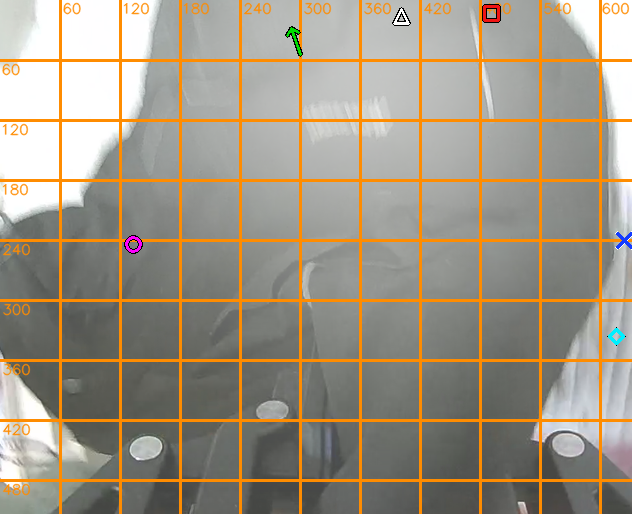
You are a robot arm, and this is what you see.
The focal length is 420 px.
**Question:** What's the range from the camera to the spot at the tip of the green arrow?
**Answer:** 28.1 centimeters

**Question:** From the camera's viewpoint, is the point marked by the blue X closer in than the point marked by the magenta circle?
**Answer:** yes

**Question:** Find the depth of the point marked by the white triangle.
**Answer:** 24.5 centimeters

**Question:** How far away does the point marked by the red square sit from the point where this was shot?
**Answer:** 21.2 centimeters

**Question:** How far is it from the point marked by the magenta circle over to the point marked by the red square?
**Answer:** 38.1 centimeters

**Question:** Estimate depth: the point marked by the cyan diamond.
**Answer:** 18.9 centimeters

